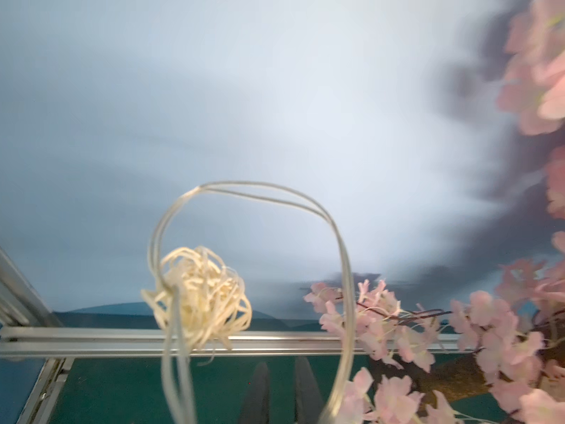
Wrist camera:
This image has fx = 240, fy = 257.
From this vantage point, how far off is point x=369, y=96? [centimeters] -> 19.1 cm
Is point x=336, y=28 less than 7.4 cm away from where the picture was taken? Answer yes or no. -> no
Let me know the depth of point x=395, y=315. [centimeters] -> 32.3 cm
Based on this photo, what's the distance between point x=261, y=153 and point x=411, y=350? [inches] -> 11.6 in
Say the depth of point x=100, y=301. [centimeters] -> 34.3 cm
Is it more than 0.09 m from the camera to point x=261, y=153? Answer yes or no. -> yes
